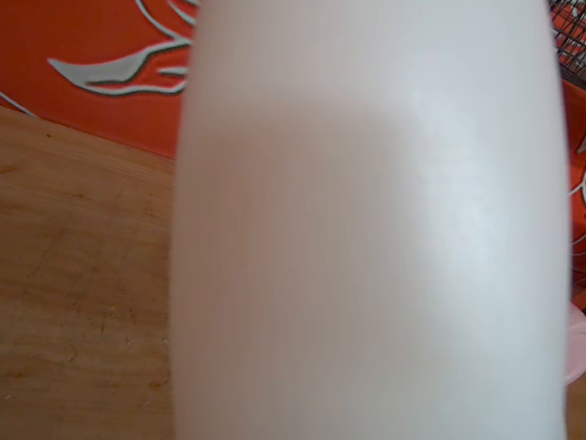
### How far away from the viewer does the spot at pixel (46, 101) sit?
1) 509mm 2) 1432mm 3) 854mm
1

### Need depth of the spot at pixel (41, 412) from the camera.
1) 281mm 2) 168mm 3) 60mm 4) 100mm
1

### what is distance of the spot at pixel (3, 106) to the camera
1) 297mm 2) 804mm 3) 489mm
3

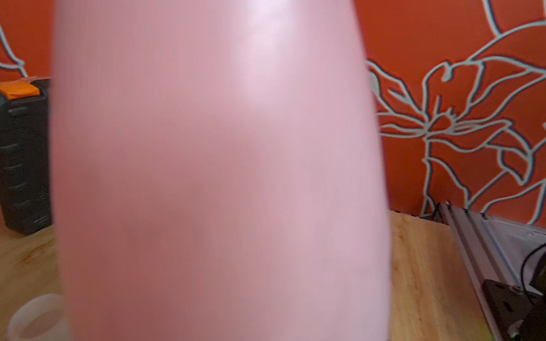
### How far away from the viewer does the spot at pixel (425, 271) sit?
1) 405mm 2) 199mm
1

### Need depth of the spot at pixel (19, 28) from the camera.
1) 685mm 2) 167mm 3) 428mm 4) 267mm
3

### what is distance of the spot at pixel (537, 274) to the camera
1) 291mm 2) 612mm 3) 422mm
1

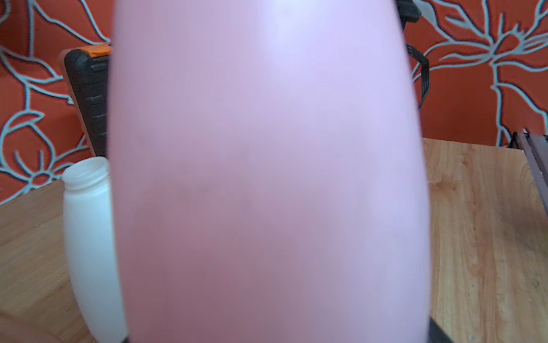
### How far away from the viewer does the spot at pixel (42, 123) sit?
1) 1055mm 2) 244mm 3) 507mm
3

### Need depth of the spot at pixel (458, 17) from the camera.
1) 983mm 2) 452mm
2

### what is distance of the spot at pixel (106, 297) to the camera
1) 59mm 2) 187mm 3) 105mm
2

